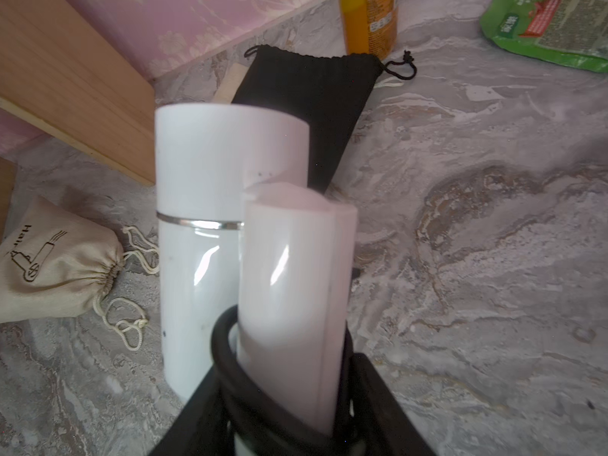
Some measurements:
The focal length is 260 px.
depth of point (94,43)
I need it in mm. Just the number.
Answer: 348
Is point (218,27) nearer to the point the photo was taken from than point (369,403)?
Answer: No
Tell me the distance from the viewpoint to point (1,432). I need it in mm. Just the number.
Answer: 351
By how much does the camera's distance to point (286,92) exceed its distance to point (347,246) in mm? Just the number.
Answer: 281
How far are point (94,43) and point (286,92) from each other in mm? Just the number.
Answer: 291
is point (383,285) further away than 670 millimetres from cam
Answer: No
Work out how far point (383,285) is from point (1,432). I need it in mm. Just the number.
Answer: 576
